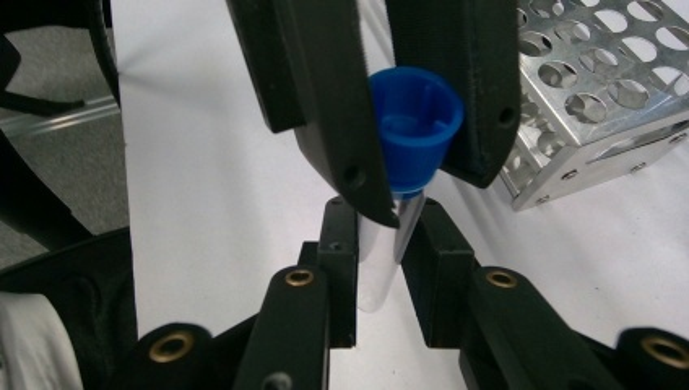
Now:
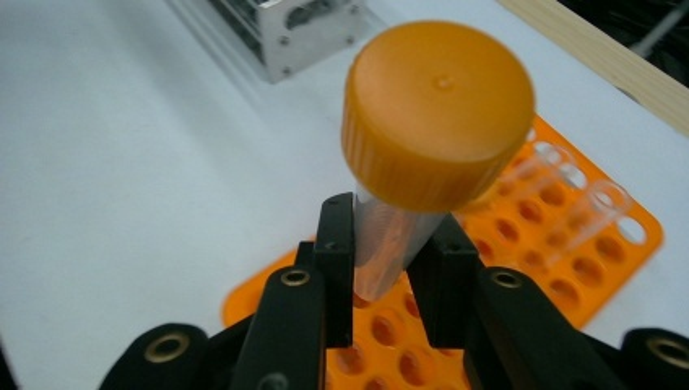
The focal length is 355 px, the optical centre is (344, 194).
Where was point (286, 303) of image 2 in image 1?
on the gripper
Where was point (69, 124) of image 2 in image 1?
[265, 210]
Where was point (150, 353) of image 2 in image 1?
on the gripper
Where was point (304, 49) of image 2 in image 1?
[582, 180]
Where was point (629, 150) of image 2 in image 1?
out of view
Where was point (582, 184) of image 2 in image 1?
out of view
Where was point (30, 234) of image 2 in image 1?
hidden
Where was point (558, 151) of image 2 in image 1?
out of view
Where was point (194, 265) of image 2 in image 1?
out of view
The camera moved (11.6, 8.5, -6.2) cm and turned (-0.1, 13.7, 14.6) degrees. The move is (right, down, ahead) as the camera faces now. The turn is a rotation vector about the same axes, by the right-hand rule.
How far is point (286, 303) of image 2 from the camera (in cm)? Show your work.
Same point in image 1: it moves with the camera, so can't triangulate
Depth: about 6.3 cm
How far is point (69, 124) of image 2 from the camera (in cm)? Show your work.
Same point in image 1: (265, 210)
Lens distortion: small
Without the rotation = (265, 210) rotated by (0.1, -13.7, -14.6) degrees = (177, 243)
Shift in y = 243 - 124 = 119 px
Pixels from centre = 243 - 194 = 49 px
Depth = (focal length * move down - pixels from centre * move ahead) / shift = (355 * 8.5 - 49 * (-6.2)) / 119 = (3017.5 - (-303.8)) / 119 = 3321.3 / 119 = 27.9 cm
